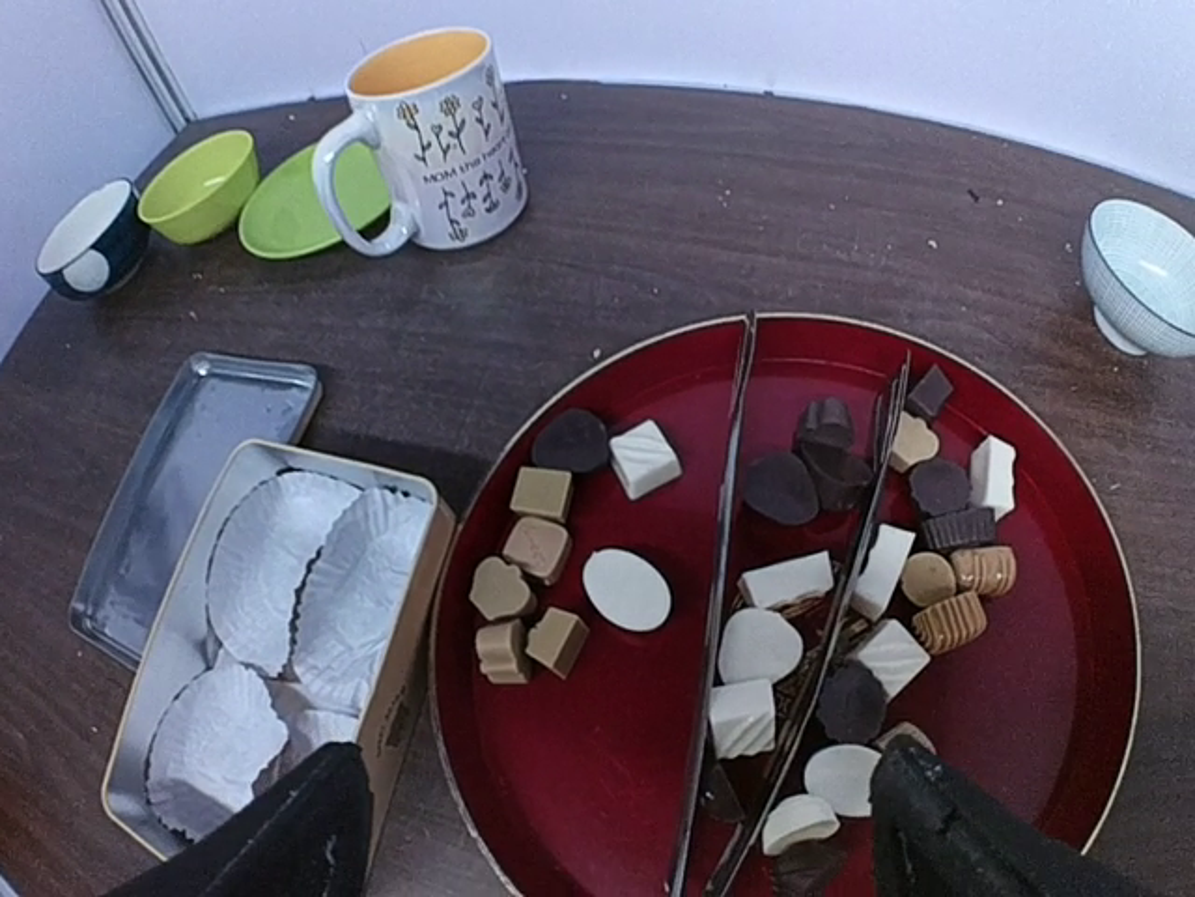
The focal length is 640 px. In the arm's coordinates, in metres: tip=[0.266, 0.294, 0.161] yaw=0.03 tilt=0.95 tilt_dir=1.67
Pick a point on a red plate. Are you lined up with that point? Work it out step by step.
Red plate: at (566, 770)
Going straight down, the gripper lands at: (661, 783)
Error right in the image ≈ -0.037 m
Error up in the image ≈ 0.006 m
Image right, in the arm's axes = (cos(yaw), sin(yaw)) = (cos(0.03), sin(0.03)) = (1.000, 0.030)
Image up, in the arm's axes = (-sin(yaw), cos(yaw)) = (-0.030, 1.000)
Move = error right × image right + error up × image up = -0.037 × (1.000, 0.030) + 0.006 × (-0.030, 1.000) = (-0.037, 0.005) m
Goal = tip + move = (0.266, 0.294) + (-0.037, 0.005) = (0.229, 0.299) m
Distance to move = √((-0.037)² + 0.005²) = 0.037 m
Lined up (within 0.02 m)? 0.037 ≥ 0.02, so no
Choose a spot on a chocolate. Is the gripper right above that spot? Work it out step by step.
Chocolate: at (777, 484)
Going straight down, the gripper lands at: (661, 783)
Error right in the image ≈ 0.055 m
Error up in the image ≈ 0.116 m
Image right, in the arm's axes = (cos(yaw), sin(yaw)) = (cos(0.03), sin(0.03)) = (1.000, 0.030)
Image up, in the arm's axes = (-sin(yaw), cos(yaw)) = (-0.030, 1.000)
Move = error right × image right + error up × image up = 0.055 × (1.000, 0.030) + 0.116 × (-0.030, 1.000) = (0.052, 0.118) m
Goal = tip + move = (0.266, 0.294) + (0.052, 0.118) = (0.318, 0.412) m
Distance to move = √(0.052² + 0.118²) = 0.129 m
Lined up (within 0.02 m)? 0.129 ≥ 0.02, so no
